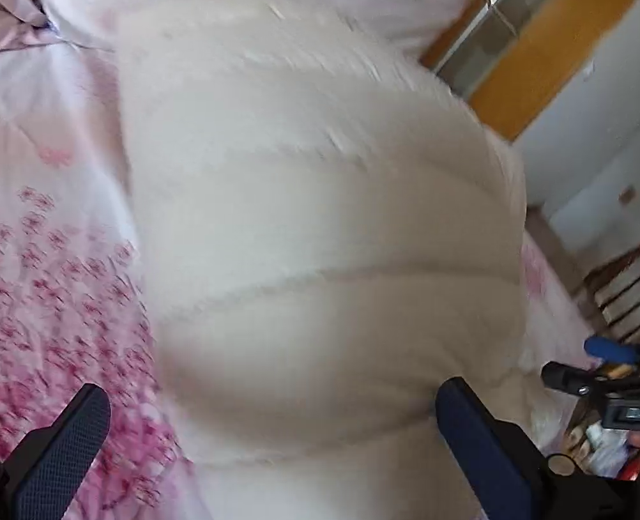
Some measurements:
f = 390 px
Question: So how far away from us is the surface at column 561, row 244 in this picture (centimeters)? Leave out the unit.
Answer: 341.7

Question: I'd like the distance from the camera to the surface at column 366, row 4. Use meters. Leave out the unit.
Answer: 0.374

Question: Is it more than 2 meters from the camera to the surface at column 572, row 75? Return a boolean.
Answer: false

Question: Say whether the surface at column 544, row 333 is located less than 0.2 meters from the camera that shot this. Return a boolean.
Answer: false

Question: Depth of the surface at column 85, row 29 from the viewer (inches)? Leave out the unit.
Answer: 10.4

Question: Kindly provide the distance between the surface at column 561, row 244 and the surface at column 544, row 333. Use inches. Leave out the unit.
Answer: 145.5

